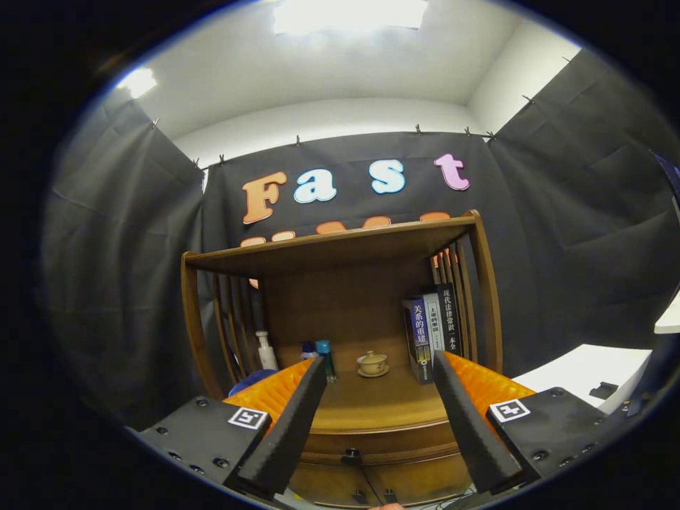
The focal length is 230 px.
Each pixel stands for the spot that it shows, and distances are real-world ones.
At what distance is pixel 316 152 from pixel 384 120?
2.606ft

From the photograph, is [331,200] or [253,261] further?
[331,200]

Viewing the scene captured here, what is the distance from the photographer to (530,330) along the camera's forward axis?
90.7 cm

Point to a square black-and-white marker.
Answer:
(248, 418)

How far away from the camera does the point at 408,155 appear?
1.283 meters

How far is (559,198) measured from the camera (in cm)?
75.6

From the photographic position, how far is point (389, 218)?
1192 mm

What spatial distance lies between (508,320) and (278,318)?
113.4cm

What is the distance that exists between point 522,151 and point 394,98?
1448 millimetres

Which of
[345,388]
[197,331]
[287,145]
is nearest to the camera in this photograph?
[197,331]

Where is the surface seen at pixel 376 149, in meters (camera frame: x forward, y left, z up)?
(1.326, -0.206, 0.770)

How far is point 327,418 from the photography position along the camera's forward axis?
1.265ft

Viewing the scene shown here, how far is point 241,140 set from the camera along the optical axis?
1.730m

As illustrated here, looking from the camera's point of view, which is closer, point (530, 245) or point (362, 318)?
point (362, 318)

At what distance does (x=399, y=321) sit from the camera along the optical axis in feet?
2.314

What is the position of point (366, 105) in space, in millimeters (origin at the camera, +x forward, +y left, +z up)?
(1739, -175, 1617)

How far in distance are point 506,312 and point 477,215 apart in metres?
0.961

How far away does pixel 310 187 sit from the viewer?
1.316 meters
